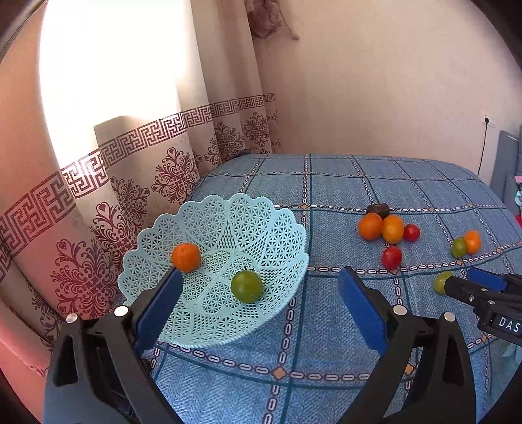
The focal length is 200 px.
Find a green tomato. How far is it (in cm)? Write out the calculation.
Position in the image: (247, 286)
Opposite edges: (241, 270), (252, 302)
Apparent span = √((252 − 241)² + (302 − 270)²) = 34 px
True span ≈ 3.4 cm
Depth = focal length × true span ÷ apparent span = 200 × 3.4 ÷ 34 = 20.0 cm
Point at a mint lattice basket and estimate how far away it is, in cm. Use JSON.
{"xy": [240, 233], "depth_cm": 27.8}
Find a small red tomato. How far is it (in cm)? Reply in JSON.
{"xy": [392, 255], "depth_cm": 19.8}
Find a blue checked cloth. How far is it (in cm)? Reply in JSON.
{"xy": [301, 368], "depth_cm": 13.5}
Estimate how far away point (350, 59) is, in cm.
74.2
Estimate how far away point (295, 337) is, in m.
0.163
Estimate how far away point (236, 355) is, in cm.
15.3
